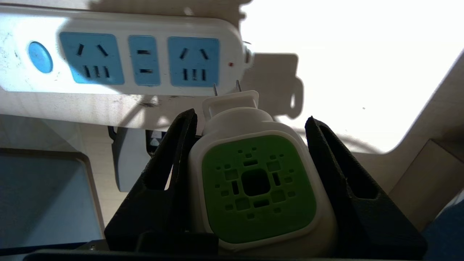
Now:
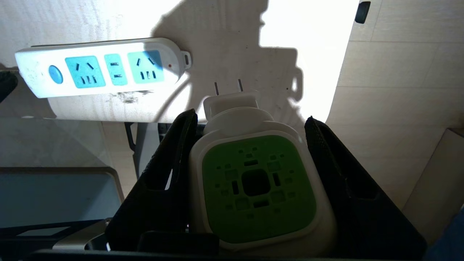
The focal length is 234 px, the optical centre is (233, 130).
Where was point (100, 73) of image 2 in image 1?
[118, 63]
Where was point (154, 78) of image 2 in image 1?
[203, 80]
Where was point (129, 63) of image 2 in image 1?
[169, 53]
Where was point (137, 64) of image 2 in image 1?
[180, 57]
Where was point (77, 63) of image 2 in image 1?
[81, 44]
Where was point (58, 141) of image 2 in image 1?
[17, 119]
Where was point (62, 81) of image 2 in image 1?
[51, 69]
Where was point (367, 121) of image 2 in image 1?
hidden
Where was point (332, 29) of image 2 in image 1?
[447, 37]
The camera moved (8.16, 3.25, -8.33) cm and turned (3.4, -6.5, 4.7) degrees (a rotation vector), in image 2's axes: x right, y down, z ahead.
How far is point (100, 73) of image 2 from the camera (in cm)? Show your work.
Match in image 1: (118, 63)
Lens distortion: small
Without the rotation = (118, 63) rotated by (-3.4, 6.5, -4.7) degrees = (146, 89)
Disparity in x = 146 - 100 = 46 px
Pixels from centre = 146 - 233 = -87 px
Depth = (focal length * move right - pixels from centre * move ahead) / disparity = (234 * 8.16 - (-87) * (-8.33)) / 46 = (1909.44 - 724.71) / 46 = 1184.73 / 46 = 25.8 cm
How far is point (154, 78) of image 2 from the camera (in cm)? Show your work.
Match in image 1: (203, 80)
Lens distortion: small
Without the rotation = (203, 80) rotated by (-3.4, 6.5, -4.7) degrees = (227, 96)
Disparity in x = 227 - 154 = 73 px
Pixels from centre = 227 - 233 = -6 px
Depth = (focal length * move right - pixels from centre * move ahead) / disparity = (234 * 8.16 - (-6) * (-8.33)) / 73 = (1909.44 - 49.98) / 73 = 1859.46 / 73 = 25.5 cm
